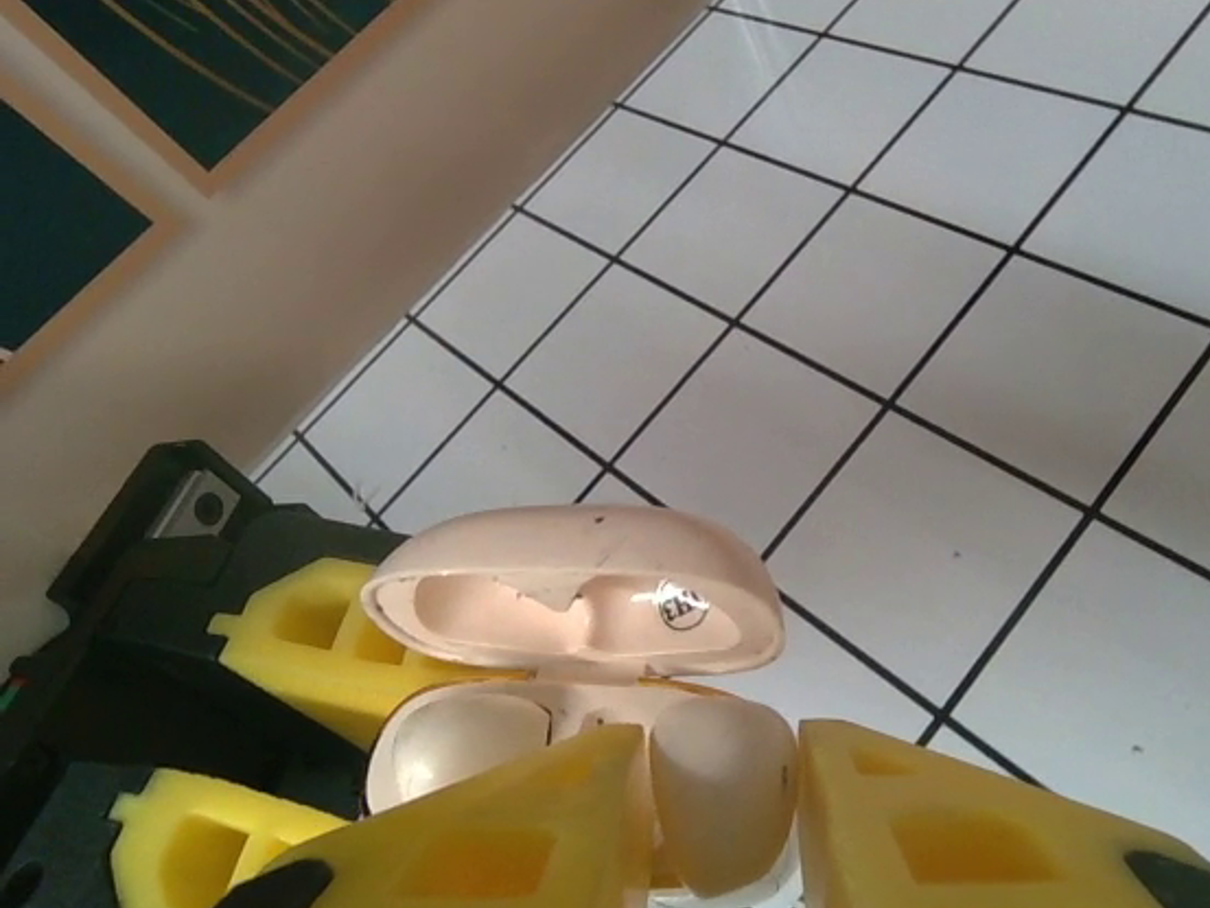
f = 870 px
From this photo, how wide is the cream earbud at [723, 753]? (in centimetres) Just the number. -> 1.4
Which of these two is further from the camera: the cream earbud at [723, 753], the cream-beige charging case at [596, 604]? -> cream-beige charging case
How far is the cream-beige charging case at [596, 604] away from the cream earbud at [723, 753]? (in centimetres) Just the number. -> 3.0
